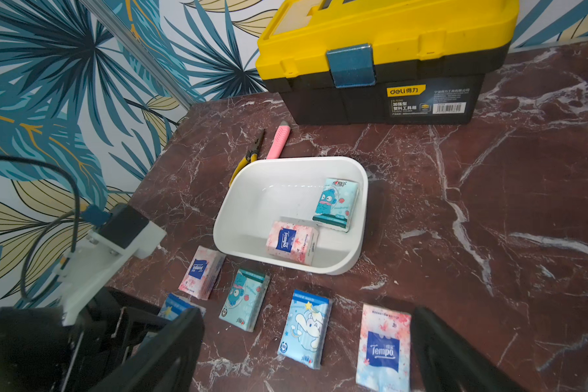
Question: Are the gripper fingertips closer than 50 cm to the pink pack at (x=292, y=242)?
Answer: yes

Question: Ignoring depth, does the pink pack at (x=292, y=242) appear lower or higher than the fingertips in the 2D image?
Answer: higher

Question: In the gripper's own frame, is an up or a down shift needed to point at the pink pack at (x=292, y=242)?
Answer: down

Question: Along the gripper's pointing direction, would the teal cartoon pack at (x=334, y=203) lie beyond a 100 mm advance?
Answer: yes

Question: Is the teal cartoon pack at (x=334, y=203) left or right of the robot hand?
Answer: right

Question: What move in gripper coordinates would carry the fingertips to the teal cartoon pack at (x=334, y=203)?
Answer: right: 4.3 cm, down: 7.7 cm, forward: 23.5 cm

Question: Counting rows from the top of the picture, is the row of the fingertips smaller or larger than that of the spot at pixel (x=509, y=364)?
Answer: smaller

